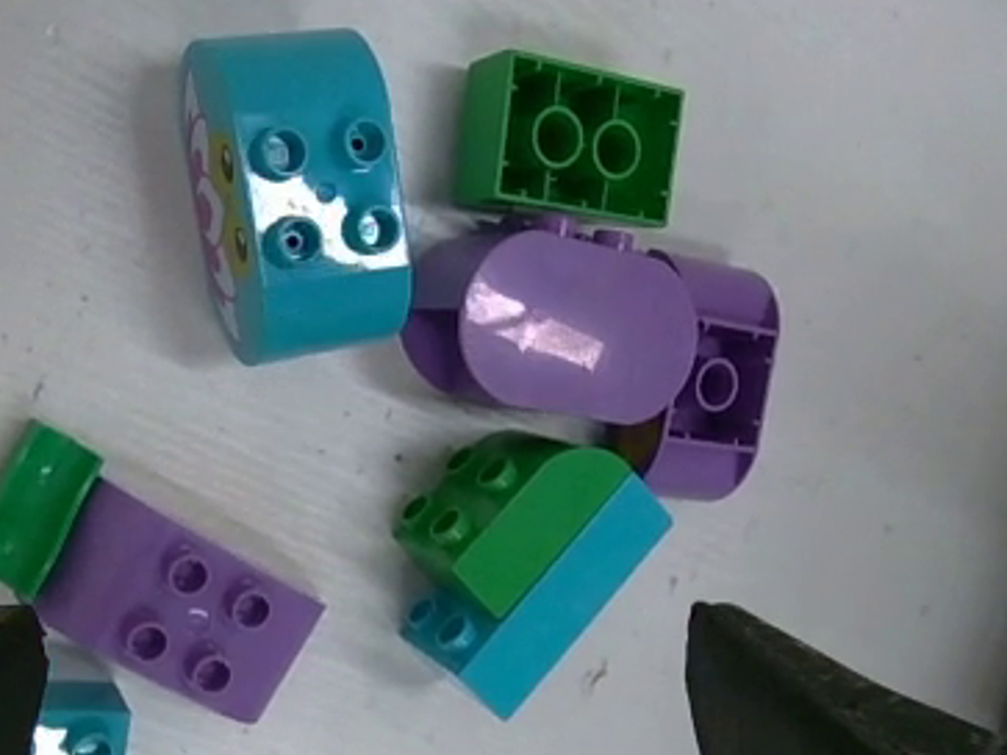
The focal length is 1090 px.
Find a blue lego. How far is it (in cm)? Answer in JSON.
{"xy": [289, 140], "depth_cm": 19.7}
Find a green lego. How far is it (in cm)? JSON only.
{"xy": [561, 134], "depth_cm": 24.4}
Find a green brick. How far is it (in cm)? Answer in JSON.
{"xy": [517, 495], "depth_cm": 24.1}
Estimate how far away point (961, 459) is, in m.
0.34
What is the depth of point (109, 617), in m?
0.22
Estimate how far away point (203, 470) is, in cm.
24.2
